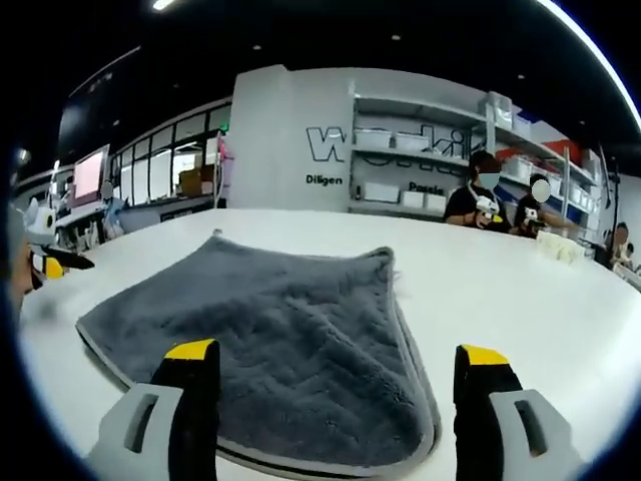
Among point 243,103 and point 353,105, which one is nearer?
point 353,105

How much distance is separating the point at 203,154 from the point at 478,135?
14.794 ft

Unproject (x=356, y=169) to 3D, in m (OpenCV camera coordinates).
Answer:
(0.288, -0.994, 2.458)

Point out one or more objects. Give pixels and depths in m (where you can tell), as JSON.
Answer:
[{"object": "dark grey towel", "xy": [290, 340], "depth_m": 0.174}, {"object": "white table", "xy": [521, 301]}]

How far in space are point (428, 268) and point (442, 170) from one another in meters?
2.516

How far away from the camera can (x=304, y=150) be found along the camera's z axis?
2.480m

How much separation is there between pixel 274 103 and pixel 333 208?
1.674m

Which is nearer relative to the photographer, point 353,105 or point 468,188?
point 468,188

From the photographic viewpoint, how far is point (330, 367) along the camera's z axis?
143mm

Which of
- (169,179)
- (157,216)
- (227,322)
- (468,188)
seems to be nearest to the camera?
(227,322)

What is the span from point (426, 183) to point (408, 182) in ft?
0.786

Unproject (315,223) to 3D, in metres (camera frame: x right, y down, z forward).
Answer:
(-0.056, -0.092, 0.714)

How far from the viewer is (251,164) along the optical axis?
2.492 meters

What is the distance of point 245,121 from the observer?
2.300m

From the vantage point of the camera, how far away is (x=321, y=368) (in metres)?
0.145

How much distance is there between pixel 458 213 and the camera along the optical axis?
1117 millimetres

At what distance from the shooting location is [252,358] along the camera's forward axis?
153 millimetres

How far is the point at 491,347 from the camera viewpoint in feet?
0.533
